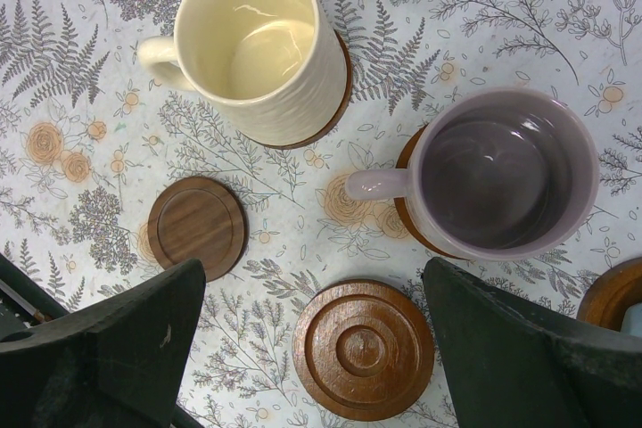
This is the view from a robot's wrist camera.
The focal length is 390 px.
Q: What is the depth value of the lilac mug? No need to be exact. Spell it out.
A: eleven inches
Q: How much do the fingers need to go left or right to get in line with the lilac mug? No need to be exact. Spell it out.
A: five inches right
